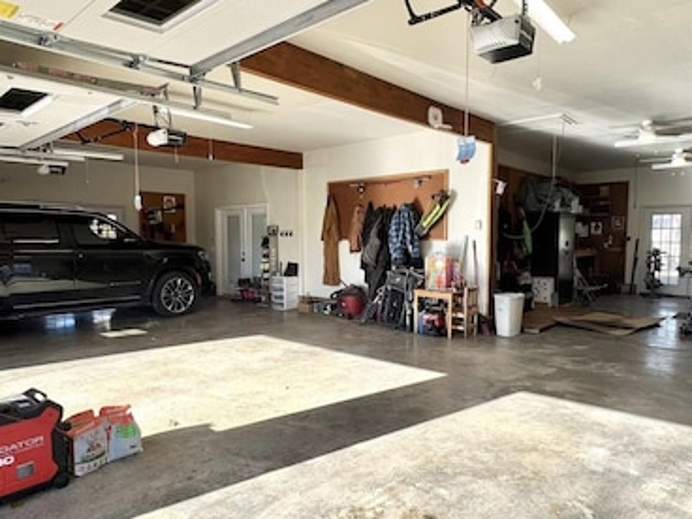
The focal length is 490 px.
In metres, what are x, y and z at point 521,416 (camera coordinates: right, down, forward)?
(1.25, 1.13, 3.55)

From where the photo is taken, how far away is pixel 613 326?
7033 millimetres

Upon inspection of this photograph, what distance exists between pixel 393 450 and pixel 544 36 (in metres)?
3.22

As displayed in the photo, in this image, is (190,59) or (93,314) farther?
(93,314)

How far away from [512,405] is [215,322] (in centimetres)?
471

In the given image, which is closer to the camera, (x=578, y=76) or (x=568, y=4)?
(x=568, y=4)

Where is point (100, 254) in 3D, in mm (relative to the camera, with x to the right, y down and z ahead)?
(-3355, -52, 6628)

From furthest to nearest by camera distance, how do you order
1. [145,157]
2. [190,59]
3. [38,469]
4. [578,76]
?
[145,157], [578,76], [190,59], [38,469]

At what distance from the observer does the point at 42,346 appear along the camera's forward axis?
5575mm

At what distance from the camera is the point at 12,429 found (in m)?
2.33

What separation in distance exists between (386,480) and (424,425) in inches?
32.1

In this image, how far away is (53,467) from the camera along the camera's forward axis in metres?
2.49

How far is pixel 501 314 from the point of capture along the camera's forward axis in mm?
6368

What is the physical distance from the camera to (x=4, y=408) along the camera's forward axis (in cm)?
239

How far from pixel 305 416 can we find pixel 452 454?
109 cm

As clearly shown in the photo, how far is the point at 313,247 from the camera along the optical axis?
28.4 feet

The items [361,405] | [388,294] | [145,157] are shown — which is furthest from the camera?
[145,157]

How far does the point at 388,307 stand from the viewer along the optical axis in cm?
715

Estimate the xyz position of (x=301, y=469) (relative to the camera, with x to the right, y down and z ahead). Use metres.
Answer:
(-0.25, 1.17, 2.72)

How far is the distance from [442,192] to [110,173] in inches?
258

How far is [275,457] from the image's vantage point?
285 cm

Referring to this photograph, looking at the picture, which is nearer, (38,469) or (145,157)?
(38,469)

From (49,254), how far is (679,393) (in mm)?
6905
